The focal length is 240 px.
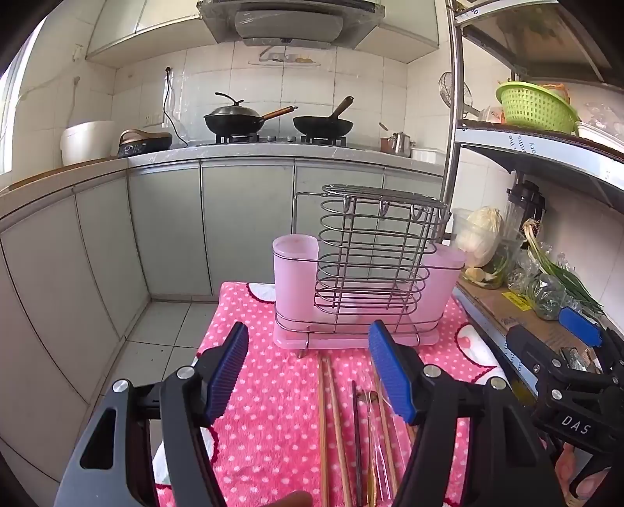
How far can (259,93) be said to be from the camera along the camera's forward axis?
1199 millimetres

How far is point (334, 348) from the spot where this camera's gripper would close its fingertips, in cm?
23.3

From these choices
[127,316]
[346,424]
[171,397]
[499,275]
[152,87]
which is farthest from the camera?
[152,87]

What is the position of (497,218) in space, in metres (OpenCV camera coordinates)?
(0.511, -0.124, 0.503)

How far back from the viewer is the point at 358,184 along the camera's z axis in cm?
100.0

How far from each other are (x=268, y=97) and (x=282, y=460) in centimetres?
163.6

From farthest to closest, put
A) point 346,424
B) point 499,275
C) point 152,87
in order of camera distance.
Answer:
1. point 152,87
2. point 499,275
3. point 346,424

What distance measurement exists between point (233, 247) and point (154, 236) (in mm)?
408

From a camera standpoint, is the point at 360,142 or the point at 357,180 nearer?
the point at 357,180

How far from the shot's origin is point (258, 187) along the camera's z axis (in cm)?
95.2

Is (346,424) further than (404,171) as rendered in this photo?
No

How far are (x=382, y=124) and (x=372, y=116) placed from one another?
9.0cm

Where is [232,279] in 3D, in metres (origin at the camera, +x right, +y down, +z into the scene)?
(-0.378, 0.071, 1.131)

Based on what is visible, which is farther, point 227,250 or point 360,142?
point 360,142

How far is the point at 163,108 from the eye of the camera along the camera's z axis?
43.93 inches

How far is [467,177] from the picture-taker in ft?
2.968

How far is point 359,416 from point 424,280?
8.33 inches

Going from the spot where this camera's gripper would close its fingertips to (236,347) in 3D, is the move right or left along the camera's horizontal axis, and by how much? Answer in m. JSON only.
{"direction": "left", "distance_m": 0.032}

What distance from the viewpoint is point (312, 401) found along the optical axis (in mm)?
276

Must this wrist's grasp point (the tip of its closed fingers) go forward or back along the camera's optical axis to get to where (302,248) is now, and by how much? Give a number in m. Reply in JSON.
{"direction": "forward", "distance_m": 0.173}

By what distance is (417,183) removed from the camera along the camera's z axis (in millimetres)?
1025

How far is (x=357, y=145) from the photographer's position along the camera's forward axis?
1435 mm

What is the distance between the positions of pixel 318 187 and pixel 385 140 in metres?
0.699

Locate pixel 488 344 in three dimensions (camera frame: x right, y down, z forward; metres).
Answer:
(0.404, 0.182, 0.413)

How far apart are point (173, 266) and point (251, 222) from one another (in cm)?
46.7

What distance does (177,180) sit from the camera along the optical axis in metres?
0.876

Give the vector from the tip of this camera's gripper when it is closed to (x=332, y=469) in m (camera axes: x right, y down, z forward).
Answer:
(0.024, 0.188, 0.061)
